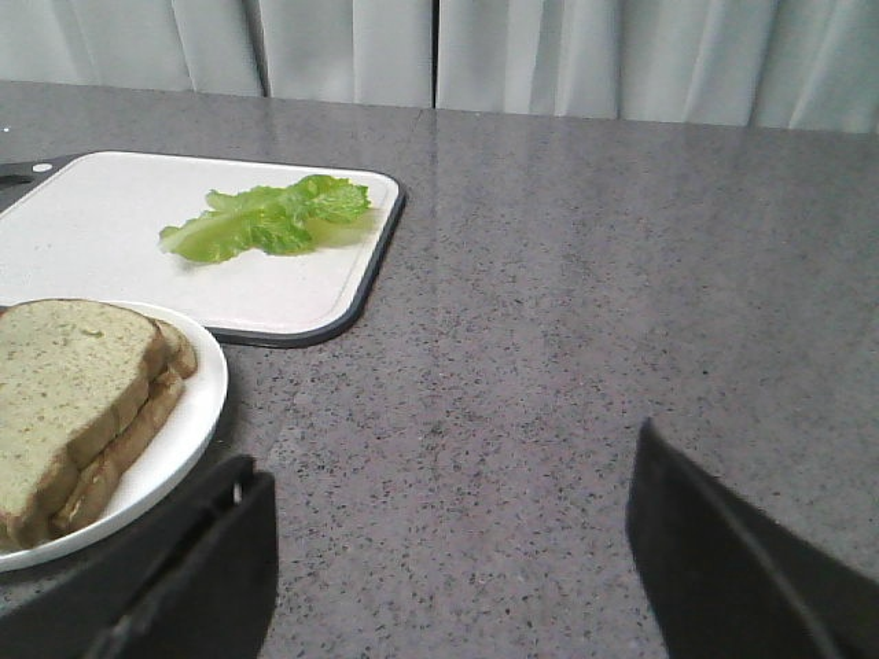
TCP approach offset of the plate located at (175,449) - 19.6 centimetres
the lettuce located at (276,220) observed depth - 50.5 centimetres
the bread located at (89,378) left-right relation to gripper - left
the lettuce located at (276,220) lateral side vs the fingertips - left
fingertip approach distance the bread located at (89,378) - 20.6 centimetres
the plate located at (175,449) lateral offset relative to the gripper - left: 13.4 centimetres
